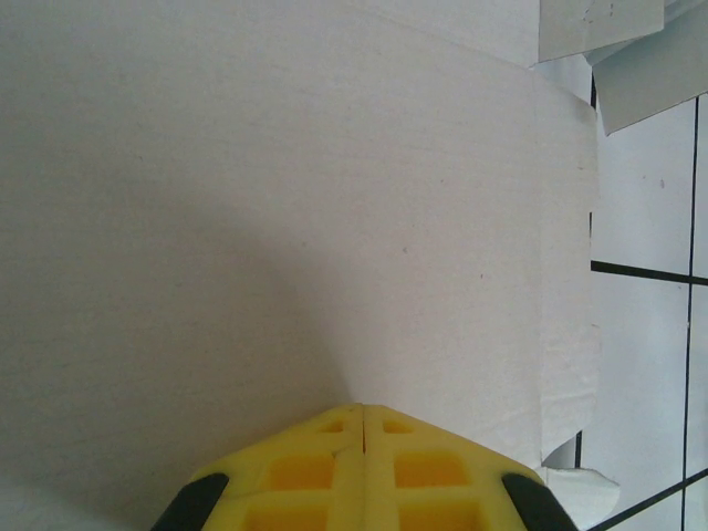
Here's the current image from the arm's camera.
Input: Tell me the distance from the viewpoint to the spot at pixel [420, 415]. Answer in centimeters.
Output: 11.4 cm.
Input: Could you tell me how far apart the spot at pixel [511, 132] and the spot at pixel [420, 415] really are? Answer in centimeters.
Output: 8.9 cm.
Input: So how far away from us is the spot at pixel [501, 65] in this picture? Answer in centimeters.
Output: 13.2 cm.
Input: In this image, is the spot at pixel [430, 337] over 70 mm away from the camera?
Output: Yes.
